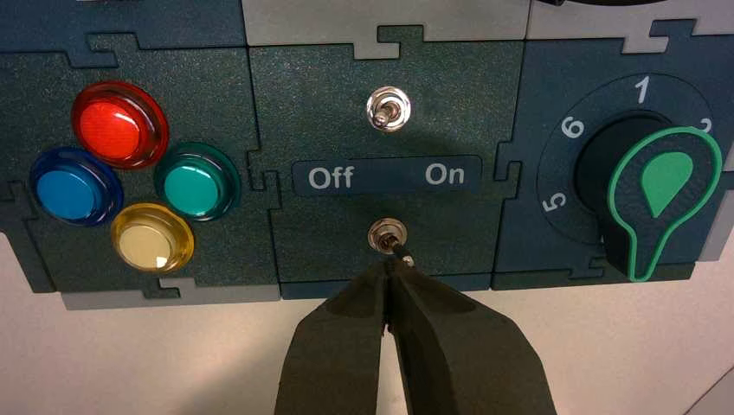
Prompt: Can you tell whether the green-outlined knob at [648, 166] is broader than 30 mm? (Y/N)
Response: Y

